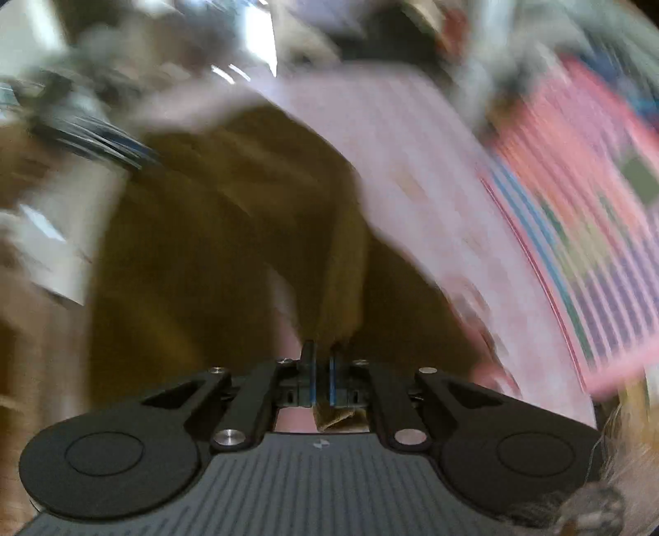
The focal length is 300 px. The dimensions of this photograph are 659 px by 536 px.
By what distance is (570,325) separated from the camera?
0.235m

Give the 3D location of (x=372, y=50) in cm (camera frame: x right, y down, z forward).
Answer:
(11.4, -46.9, 51.3)

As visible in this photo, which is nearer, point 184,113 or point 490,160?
point 490,160

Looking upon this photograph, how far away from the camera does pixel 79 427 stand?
0.046m

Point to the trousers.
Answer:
(206, 248)

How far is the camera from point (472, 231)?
1.065 ft

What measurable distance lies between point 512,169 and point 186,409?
0.394 m

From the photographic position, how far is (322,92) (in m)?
0.500

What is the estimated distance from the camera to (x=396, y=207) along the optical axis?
1.135 ft

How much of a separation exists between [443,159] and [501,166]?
92mm

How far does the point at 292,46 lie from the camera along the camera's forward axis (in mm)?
553

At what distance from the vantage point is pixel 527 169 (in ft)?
0.932

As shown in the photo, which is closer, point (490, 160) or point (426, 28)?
point (490, 160)

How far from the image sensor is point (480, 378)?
0.237 meters

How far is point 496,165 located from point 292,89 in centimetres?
39.6

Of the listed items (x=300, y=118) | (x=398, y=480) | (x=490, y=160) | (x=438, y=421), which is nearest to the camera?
(x=398, y=480)

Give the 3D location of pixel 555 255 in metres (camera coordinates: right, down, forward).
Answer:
(0.254, -0.019, 0.257)
